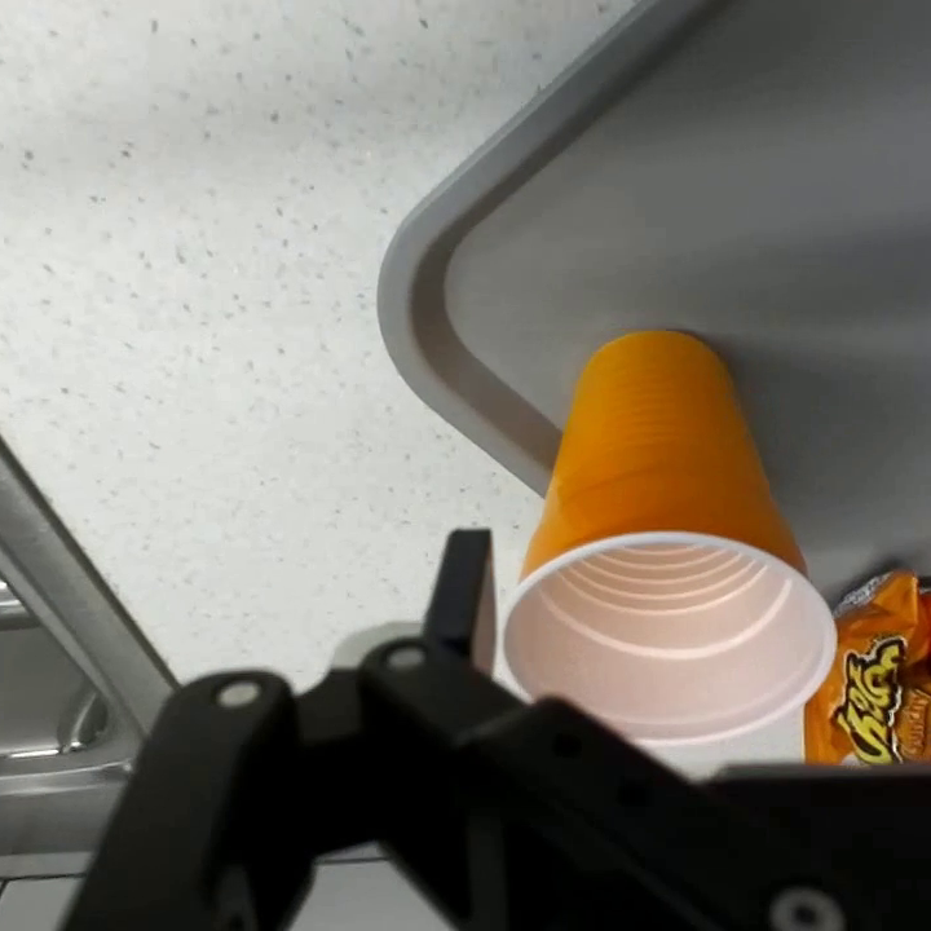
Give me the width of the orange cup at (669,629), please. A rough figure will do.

3 in

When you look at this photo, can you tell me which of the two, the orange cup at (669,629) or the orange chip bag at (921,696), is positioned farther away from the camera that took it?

the orange chip bag

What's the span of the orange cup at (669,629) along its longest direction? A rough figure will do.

4 in

